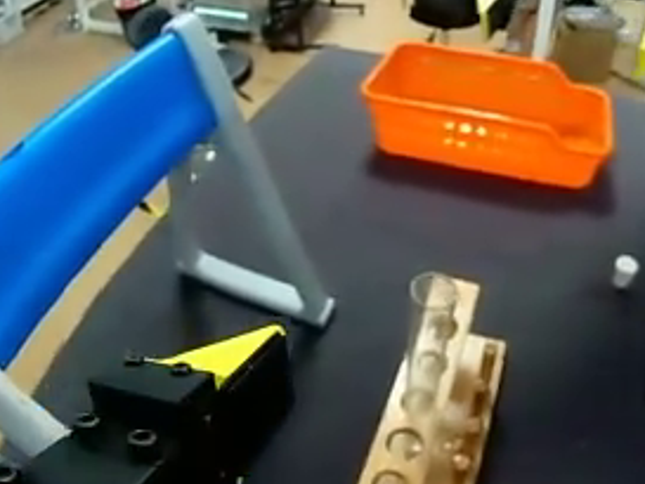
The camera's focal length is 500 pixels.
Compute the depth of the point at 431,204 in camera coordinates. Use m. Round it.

0.54 m

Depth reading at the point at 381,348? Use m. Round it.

0.43 m

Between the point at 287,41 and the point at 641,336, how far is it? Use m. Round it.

2.47 m

